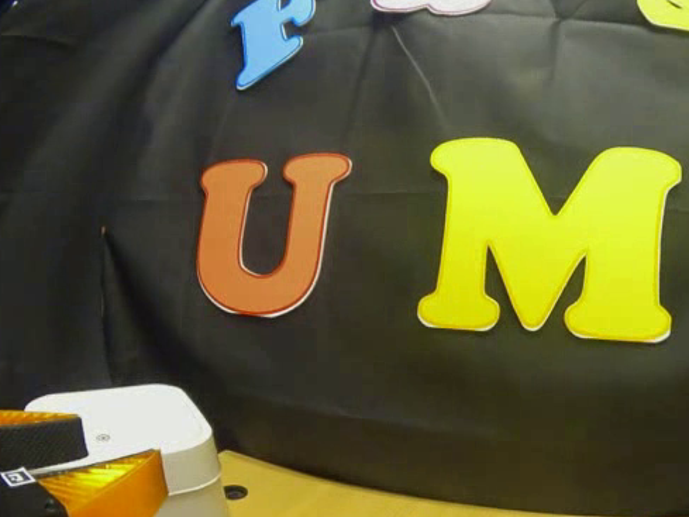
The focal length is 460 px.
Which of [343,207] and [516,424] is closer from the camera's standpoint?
[516,424]

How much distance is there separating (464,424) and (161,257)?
728mm

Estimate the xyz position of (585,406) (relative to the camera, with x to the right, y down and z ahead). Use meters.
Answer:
(0.326, 0.234, 0.531)

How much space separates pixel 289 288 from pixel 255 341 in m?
0.13

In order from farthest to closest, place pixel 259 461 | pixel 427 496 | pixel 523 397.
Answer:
pixel 259 461 > pixel 427 496 > pixel 523 397

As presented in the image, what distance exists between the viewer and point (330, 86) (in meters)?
0.80

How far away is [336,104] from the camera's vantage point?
784 millimetres

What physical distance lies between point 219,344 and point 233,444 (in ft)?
0.75

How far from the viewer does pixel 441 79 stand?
702 mm

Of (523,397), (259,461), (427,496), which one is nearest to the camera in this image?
(523,397)

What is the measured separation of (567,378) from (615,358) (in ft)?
0.25

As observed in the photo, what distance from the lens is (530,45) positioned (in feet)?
2.14

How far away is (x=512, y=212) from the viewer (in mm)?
603

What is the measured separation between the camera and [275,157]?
0.83 metres

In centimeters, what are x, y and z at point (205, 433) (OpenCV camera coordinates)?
(-14.0, 16.1, 37.2)

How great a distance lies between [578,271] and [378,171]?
1.178ft

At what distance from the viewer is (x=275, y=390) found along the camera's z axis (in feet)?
2.54

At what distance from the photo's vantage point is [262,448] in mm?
807

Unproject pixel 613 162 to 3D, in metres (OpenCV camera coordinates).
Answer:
(0.360, -0.169, 0.548)

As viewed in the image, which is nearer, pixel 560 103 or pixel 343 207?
pixel 560 103

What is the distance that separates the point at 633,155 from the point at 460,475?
0.63 m

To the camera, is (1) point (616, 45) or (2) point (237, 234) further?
(2) point (237, 234)

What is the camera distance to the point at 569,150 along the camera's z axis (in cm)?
58.4
